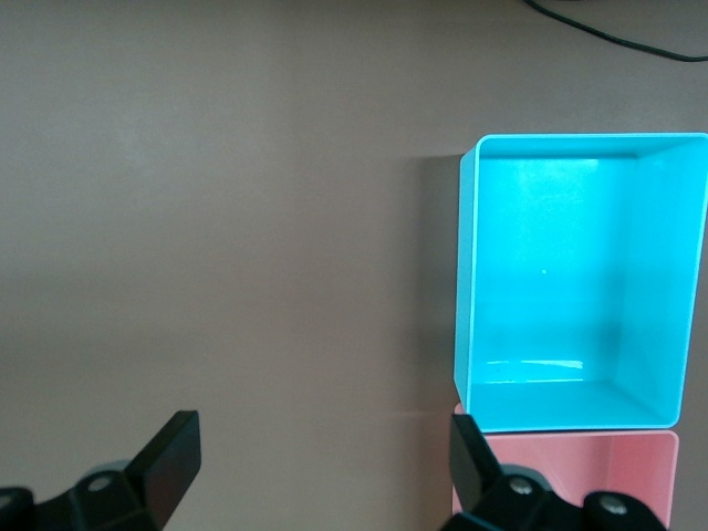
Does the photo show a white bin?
No
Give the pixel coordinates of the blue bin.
(x=465, y=277)
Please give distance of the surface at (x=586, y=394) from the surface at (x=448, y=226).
27.8 centimetres
